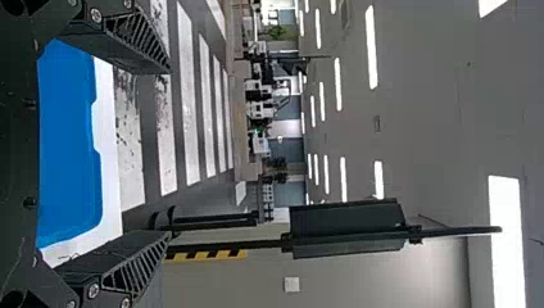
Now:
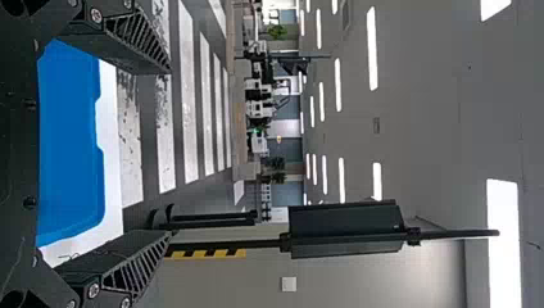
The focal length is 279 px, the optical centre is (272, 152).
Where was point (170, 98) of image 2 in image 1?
[170, 100]
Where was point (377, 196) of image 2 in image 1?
[379, 195]
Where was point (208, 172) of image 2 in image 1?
[210, 174]
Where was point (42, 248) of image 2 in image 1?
[41, 249]
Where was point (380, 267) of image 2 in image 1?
[383, 266]
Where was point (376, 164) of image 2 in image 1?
[377, 163]
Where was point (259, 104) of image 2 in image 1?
[260, 105]
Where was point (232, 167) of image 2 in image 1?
[234, 168]
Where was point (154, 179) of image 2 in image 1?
[156, 181]
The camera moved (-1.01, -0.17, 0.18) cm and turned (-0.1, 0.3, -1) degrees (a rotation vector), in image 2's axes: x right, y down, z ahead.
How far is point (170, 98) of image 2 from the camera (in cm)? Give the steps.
Same point in image 1: (170, 100)
Lens distortion: small
Without the rotation = (170, 100) rotated by (0.1, -0.3, 1) degrees = (169, 98)
Parallax in x = 169 - 170 = -1 px, too small to triangulate
Depth ≈ 292.2 cm
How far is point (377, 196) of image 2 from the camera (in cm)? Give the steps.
Same point in image 1: (379, 195)
Lens distortion: small
Without the rotation = (379, 195) rotated by (0.1, -0.3, 1) degrees = (377, 196)
Parallax in x = 377 - 377 = 0 px, too small to triangulate
Depth ≈ 442.7 cm
